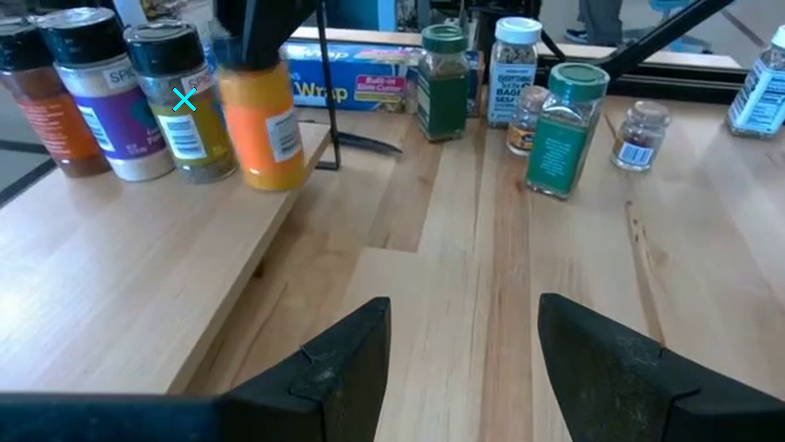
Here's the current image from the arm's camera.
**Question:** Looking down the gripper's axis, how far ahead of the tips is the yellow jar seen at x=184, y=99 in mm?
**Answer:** 197 mm

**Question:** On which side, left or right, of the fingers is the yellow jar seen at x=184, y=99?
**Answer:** Left

